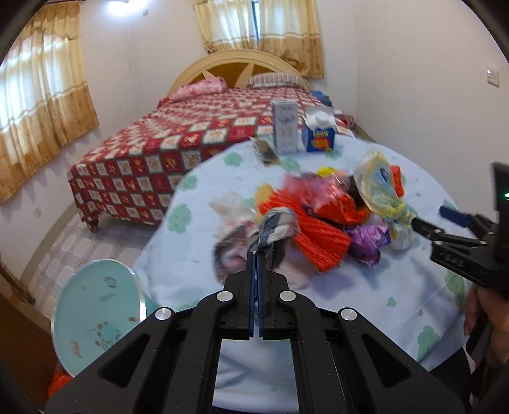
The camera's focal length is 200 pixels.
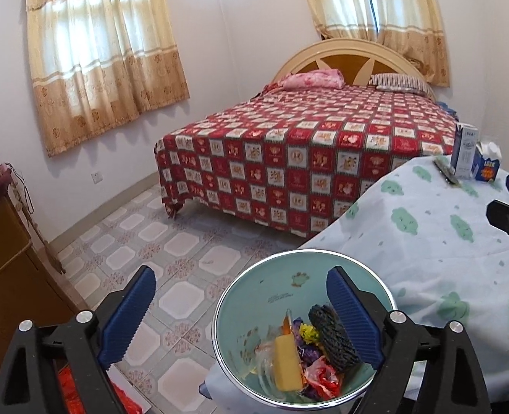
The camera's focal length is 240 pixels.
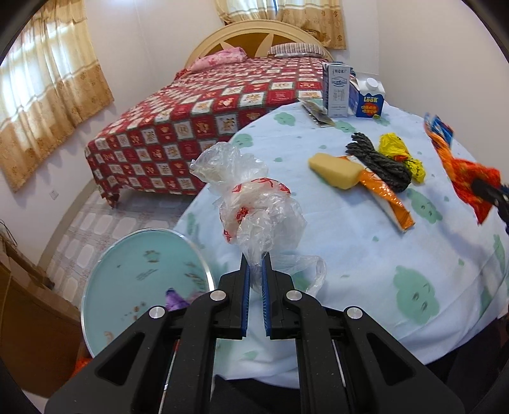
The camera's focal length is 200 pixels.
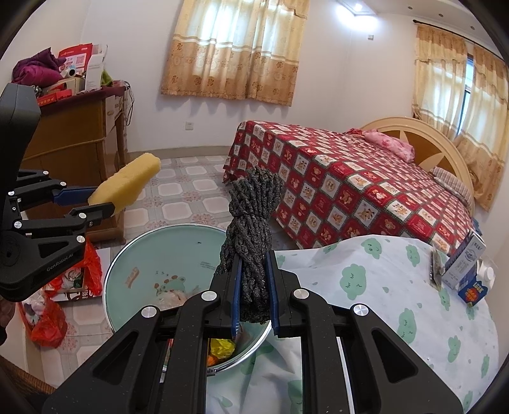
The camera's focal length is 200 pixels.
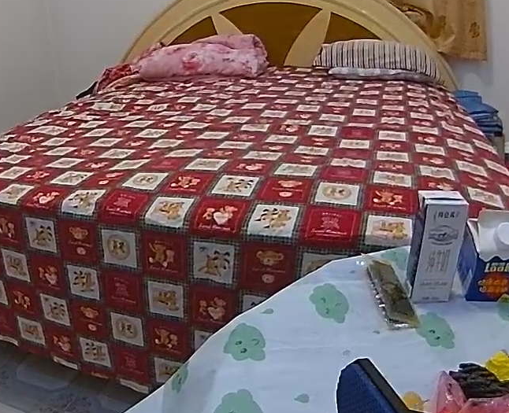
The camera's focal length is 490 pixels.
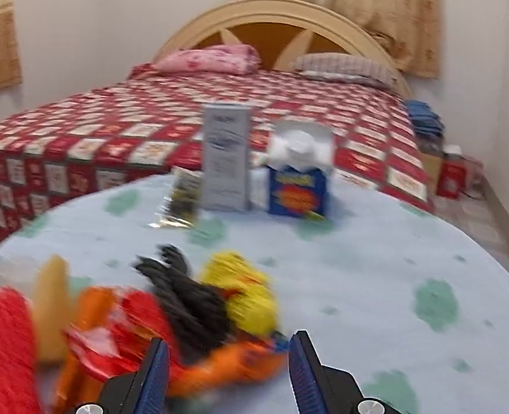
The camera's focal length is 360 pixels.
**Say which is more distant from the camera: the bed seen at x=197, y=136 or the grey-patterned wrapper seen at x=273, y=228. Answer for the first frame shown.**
bed

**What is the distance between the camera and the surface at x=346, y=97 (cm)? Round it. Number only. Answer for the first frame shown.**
209

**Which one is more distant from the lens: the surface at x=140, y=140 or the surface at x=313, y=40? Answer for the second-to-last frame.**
surface at x=313, y=40

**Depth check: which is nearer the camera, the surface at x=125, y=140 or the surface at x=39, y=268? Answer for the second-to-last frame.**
surface at x=39, y=268

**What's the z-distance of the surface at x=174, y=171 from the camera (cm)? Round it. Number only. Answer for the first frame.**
75

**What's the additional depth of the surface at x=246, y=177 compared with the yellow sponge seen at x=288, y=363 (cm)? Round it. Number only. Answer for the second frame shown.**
76

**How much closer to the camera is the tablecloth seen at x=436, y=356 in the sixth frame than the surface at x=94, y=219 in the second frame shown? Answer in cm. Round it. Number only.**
145

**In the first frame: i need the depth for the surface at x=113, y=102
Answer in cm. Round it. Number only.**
180

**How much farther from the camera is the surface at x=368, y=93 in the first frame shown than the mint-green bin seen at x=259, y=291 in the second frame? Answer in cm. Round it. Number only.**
135

